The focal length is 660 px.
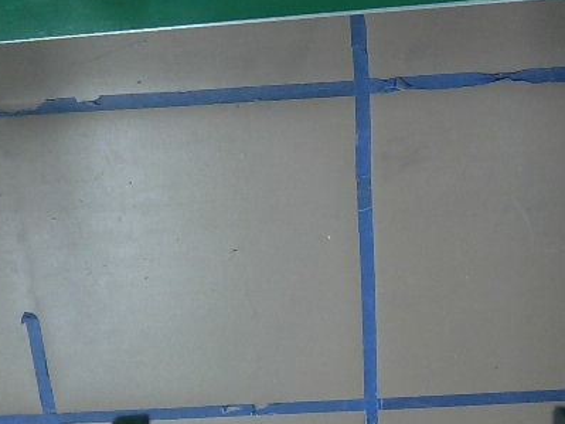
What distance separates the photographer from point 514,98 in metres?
0.431

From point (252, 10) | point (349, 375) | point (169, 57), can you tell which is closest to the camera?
point (252, 10)

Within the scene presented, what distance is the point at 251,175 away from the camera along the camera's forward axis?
0.453 metres

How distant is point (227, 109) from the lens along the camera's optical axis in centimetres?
44.0

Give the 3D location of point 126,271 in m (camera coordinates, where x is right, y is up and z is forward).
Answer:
(-0.112, -0.043, 0.478)

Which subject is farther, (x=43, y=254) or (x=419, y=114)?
(x=43, y=254)

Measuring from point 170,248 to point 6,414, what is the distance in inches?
7.54

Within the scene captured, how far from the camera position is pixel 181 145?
448 mm

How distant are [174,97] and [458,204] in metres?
0.207

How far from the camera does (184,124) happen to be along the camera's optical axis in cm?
44.4

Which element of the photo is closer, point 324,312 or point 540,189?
point 540,189

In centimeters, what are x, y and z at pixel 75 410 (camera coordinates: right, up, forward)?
(-15.8, -15.2, 51.4)

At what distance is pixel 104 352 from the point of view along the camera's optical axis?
49.8 cm

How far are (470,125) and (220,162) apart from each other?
171 millimetres

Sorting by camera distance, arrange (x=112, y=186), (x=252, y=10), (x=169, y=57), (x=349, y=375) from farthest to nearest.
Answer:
(x=349, y=375) → (x=112, y=186) → (x=169, y=57) → (x=252, y=10)

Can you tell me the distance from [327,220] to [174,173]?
0.111 metres

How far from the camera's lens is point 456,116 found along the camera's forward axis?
1.431ft

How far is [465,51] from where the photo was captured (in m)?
0.423

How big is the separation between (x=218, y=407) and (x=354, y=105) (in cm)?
25.1

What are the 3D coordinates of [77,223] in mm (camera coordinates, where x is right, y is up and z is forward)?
(-144, -8, 468)

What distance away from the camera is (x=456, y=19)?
1.367 ft

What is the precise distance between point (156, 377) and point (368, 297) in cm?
17.1

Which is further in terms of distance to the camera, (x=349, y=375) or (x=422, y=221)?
(x=349, y=375)
